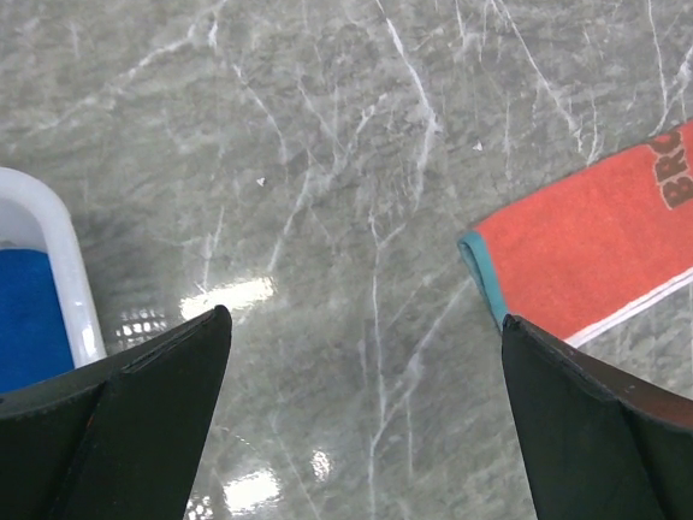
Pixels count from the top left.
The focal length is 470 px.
Q1. To grab the rust-orange towel seen at (x=590, y=250), do I steer left or right?
A1. right

Q2. Need to know: does aligning with the blue towel seen at (x=36, y=354) require a leftward move of the jaws?
A2. yes

Q3. Teleop check — nudging the hand 2 cm forward, would it still be short of the blue towel seen at (x=36, y=354)?
A3. yes

Q4. What's the along-axis gap between the gripper tips and the rust-orange towel seen at (x=590, y=250)?
A4. 18.2 cm

